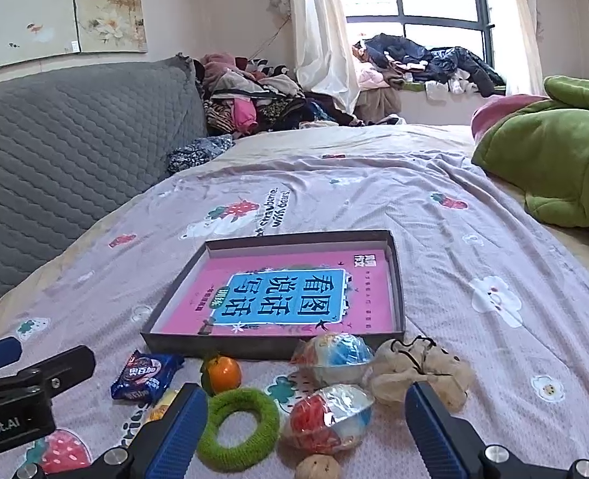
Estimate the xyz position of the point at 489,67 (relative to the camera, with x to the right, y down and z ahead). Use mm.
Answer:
(1727, -1673, 2415)

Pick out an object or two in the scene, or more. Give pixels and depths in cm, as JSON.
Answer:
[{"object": "walnut", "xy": [317, 477], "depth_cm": 18.1}, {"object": "beige scrunchie", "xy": [420, 368], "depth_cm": 22.9}]

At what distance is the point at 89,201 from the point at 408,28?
10.624ft

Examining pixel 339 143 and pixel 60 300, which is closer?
pixel 60 300

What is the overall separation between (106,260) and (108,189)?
534 millimetres

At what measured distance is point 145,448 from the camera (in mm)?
71

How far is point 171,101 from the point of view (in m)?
1.483

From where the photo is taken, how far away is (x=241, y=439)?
0.776 ft

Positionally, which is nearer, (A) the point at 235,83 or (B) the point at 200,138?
(B) the point at 200,138

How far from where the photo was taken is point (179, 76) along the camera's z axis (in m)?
1.623

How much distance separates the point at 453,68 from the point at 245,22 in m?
1.746

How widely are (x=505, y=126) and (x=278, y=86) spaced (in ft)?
5.535

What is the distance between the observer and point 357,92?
2.381 meters

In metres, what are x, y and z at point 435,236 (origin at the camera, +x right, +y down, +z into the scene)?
(0.224, -0.010, 0.505)

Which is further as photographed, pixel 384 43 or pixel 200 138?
pixel 384 43

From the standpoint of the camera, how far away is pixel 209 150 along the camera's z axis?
1.415m

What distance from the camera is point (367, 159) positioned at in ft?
2.940

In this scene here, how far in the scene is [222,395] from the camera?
26.6cm
